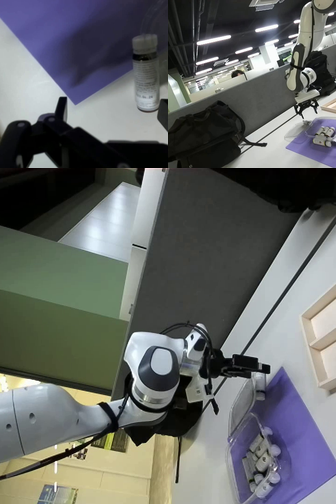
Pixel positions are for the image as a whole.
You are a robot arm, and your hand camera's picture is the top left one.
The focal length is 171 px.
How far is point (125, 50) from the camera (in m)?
0.181
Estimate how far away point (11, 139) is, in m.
0.094
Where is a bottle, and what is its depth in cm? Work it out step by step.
Location: (146, 76)
Opposite edges: (144, 34), (148, 112)
Size in the image = sqrt((148 - 144)^2 + (112 - 34)^2) = 78 px
True size: about 8.1 cm
Distance = focal length * true size / size in the image = 171 * 8.1 / 78 = 17.8 cm
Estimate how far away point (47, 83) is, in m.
0.197
